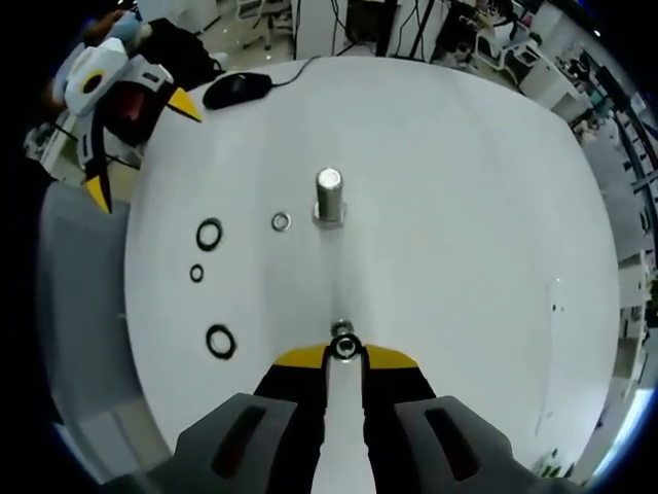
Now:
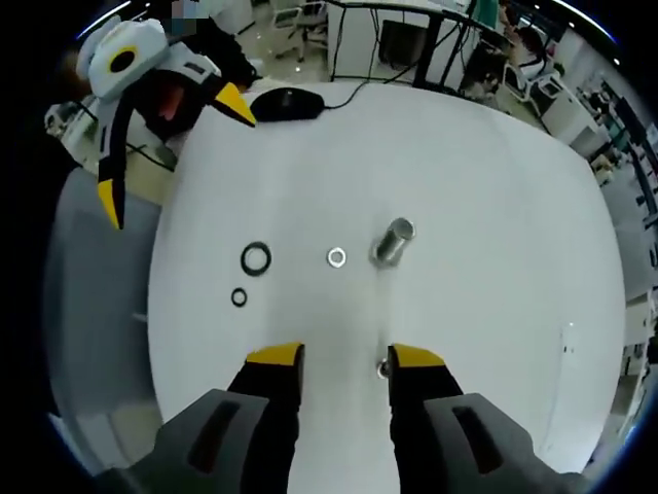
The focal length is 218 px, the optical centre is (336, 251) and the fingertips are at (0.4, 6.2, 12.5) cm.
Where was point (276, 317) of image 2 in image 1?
[230, 289]
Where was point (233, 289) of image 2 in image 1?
[191, 266]
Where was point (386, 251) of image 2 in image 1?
[327, 210]
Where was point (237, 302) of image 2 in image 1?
[195, 278]
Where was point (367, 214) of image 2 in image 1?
[309, 176]
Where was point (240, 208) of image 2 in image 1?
[195, 191]
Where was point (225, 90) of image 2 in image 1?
[175, 94]
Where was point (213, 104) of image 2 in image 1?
[167, 106]
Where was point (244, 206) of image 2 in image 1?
[198, 188]
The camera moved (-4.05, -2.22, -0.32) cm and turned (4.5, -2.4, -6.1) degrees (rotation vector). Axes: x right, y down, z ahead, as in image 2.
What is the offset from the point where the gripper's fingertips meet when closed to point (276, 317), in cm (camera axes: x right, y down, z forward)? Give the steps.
In image 1: (230, 289)
Lens distortion: too large to triangulate
Depth ≈ 19.4 cm
Right of the camera ≈ -5.7 cm
Down from the camera ≈ 6.2 cm
From the fingertips = (right, down, depth) - fingertips = (-5.7, 6.2, 19.4) - (0.4, 6.2, 12.5) = (-6.1, 0.0, 6.9) cm
If I closed now, would that point be between the fingertips? no
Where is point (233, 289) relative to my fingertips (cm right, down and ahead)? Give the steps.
In image 1: (191, 266)
Lens distortion: too large to triangulate
Depth ≈ 20.1 cm
Right of the camera ≈ -10.4 cm
Down from the camera ≈ 3.8 cm
From the fingertips = (right, down, depth) - fingertips = (-10.4, 3.8, 20.1) - (0.4, 6.2, 12.5) = (-10.8, -2.4, 7.6) cm
If I closed now, would that point be between the fingertips? no
